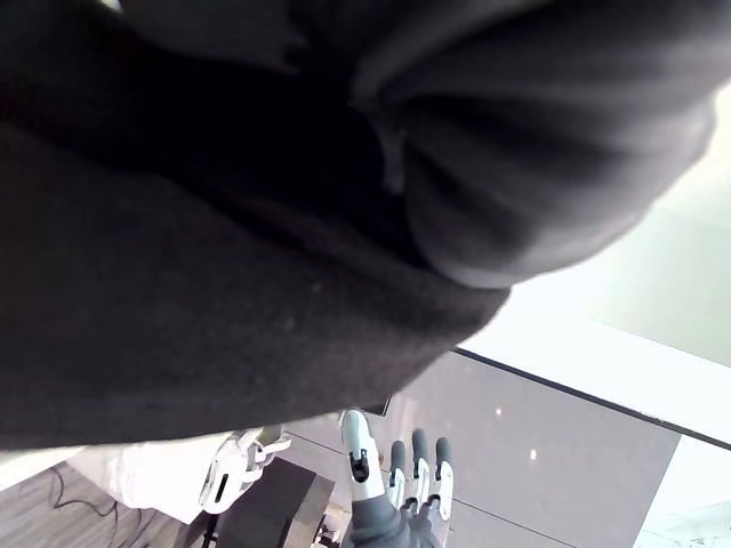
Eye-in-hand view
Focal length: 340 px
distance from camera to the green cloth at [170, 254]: Not visible
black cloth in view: Y
